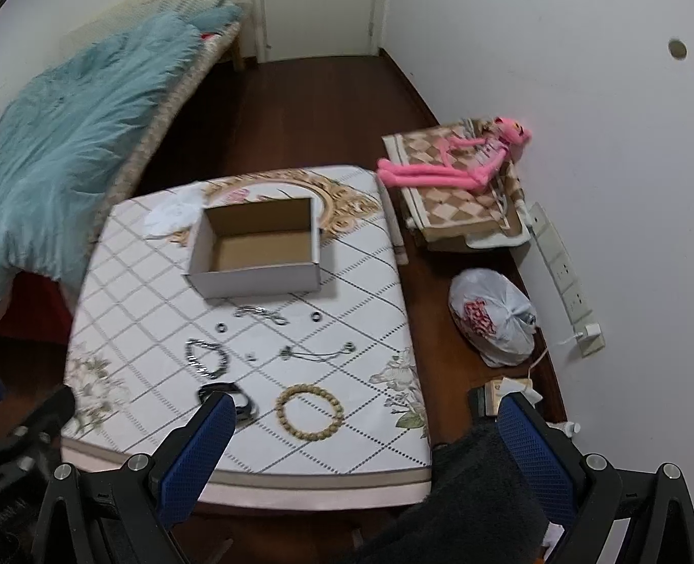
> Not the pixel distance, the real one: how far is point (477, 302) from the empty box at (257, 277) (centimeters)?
Around 57 centimetres.
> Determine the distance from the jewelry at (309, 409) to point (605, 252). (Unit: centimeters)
About 68 centimetres, straight-line.
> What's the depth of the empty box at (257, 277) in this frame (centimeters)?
About 39 centimetres.
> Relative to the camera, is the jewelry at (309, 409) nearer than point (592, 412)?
Yes.
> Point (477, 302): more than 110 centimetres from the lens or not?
No.
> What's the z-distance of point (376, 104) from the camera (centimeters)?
It's 155 centimetres away.
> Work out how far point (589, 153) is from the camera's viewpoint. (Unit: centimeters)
It's 52 centimetres away.
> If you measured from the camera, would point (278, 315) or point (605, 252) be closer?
I'd say point (278, 315).
